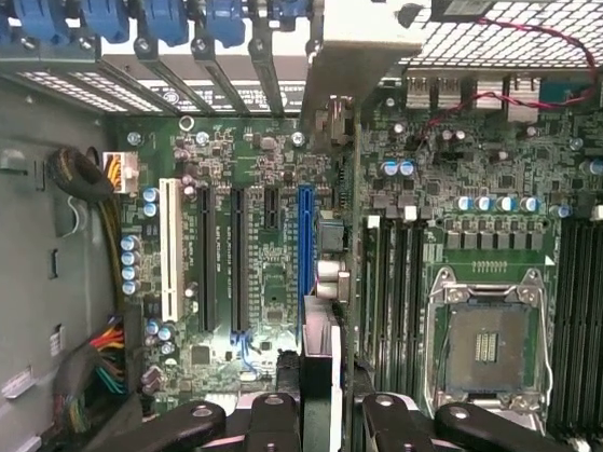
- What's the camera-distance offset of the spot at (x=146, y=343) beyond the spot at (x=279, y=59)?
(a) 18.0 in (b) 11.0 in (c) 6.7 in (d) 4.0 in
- d
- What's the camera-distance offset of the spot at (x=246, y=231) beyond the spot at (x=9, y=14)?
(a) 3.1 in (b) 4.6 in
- b
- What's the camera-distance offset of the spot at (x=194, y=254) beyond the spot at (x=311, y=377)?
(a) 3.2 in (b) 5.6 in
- b
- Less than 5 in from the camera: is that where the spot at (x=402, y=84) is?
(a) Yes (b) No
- b
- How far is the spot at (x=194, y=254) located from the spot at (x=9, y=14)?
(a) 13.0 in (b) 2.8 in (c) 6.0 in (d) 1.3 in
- c
